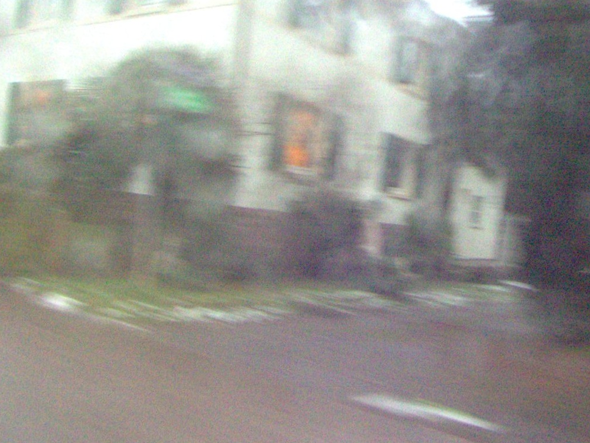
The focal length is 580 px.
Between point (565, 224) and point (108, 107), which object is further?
point (108, 107)

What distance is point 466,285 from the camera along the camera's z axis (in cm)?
1518

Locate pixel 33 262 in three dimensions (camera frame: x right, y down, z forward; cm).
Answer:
(-340, 52, 808)

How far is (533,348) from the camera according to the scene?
23.6 feet

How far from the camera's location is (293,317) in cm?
778

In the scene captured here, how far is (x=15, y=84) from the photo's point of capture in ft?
51.7

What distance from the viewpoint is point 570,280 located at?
288 inches

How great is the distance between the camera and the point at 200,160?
1022 cm

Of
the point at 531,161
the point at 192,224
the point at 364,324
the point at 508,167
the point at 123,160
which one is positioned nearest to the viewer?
the point at 531,161

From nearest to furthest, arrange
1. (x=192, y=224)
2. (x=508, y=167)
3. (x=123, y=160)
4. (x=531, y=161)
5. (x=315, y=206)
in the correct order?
(x=531, y=161) < (x=508, y=167) < (x=192, y=224) < (x=123, y=160) < (x=315, y=206)

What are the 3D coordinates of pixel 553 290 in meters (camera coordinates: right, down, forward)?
(3.41, 0.87, 7.38)

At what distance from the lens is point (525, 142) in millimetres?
5398

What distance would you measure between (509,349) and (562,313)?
2.72 ft

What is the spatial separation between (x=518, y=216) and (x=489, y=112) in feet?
4.02

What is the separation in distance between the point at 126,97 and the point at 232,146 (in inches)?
80.1

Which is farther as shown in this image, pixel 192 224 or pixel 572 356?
pixel 192 224

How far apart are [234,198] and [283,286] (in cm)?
238

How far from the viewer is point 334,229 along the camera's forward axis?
38.5 ft

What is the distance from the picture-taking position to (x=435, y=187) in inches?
715

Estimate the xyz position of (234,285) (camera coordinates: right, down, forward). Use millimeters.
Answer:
(-931, 975, 9317)

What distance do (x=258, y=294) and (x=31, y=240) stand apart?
305 centimetres

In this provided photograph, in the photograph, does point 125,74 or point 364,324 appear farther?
point 125,74

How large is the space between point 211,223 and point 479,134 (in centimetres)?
455
